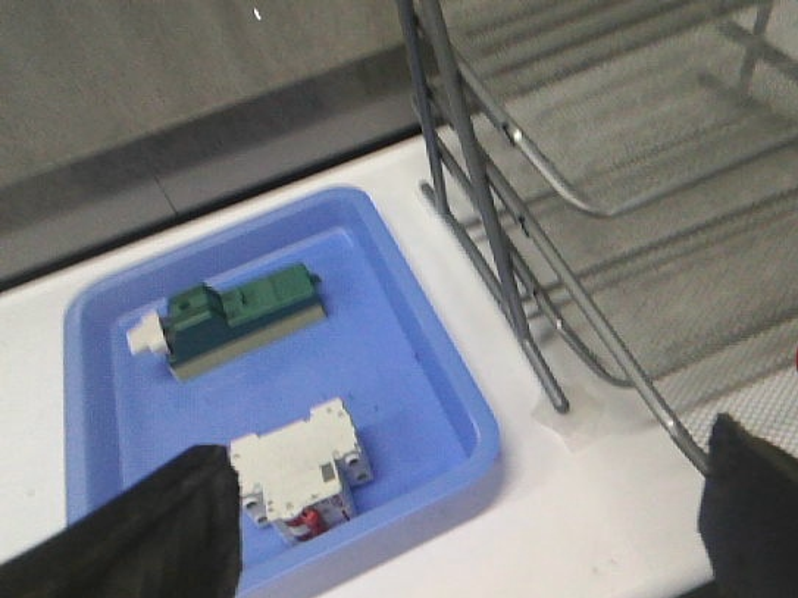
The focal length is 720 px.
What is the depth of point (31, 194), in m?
0.61
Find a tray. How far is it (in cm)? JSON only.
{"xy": [379, 353], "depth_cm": 52.6}
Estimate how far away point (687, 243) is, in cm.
53.1
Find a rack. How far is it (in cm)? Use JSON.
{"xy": [667, 182], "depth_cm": 36.0}
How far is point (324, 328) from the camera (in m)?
0.55
